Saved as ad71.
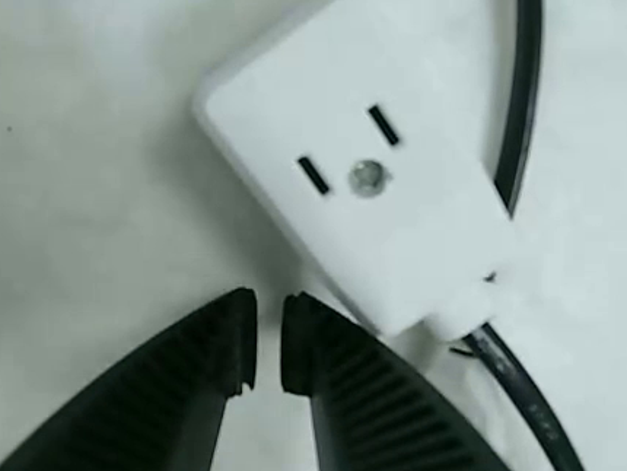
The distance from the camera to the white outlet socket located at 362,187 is 4 in.
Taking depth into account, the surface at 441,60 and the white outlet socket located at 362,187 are 1 in apart.
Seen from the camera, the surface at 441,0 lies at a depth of 5 in.
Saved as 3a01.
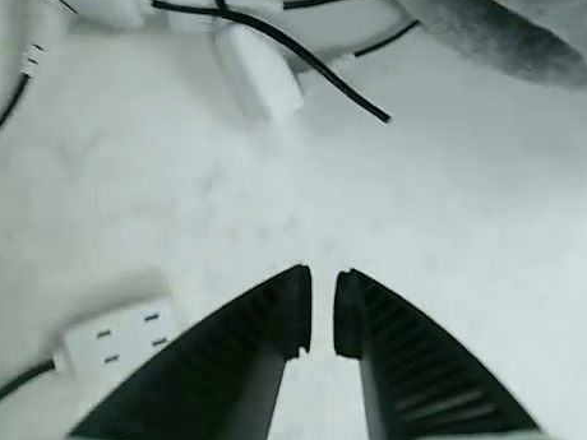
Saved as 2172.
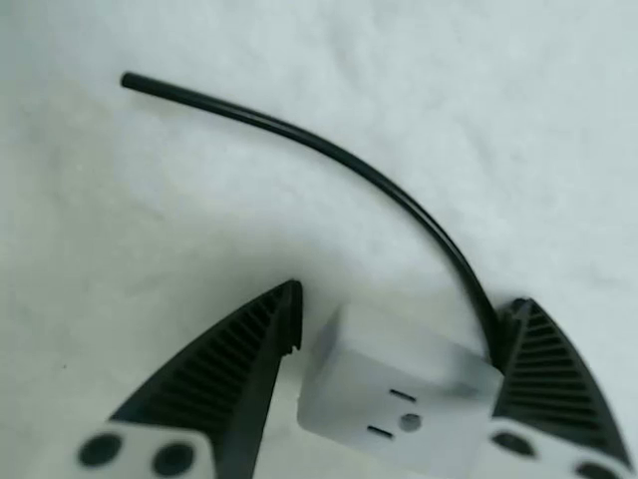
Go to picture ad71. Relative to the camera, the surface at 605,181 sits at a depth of 5 in.
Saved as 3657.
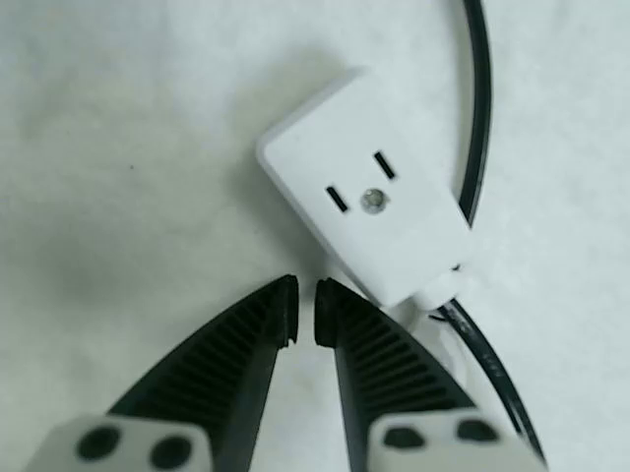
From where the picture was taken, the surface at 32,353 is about 5 in away.
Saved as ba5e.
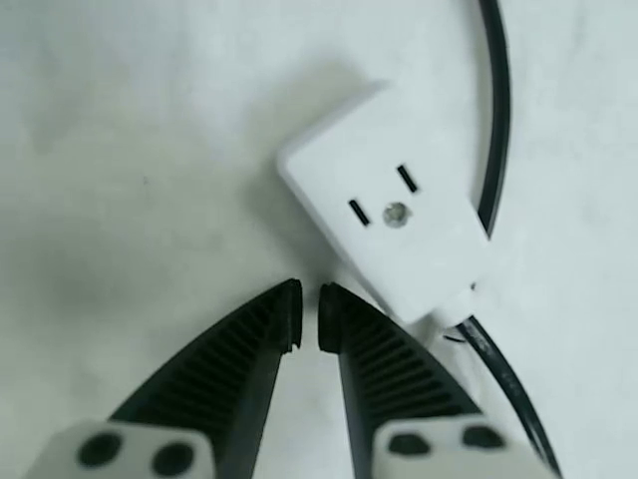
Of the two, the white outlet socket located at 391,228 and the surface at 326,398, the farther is the surface at 326,398.
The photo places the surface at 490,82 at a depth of 5 in.
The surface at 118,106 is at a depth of 5 in.
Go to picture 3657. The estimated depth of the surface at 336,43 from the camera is 5 in.
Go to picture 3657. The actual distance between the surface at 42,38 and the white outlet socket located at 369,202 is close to 4 in.
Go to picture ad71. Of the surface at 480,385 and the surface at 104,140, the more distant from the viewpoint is the surface at 480,385.
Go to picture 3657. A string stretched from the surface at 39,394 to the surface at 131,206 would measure 3 in.
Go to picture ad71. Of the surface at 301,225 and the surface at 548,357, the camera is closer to the surface at 301,225.
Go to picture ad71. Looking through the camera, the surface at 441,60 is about 5 in away.
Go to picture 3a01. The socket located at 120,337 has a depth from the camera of 11 in.
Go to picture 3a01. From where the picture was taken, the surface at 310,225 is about 12 in away.
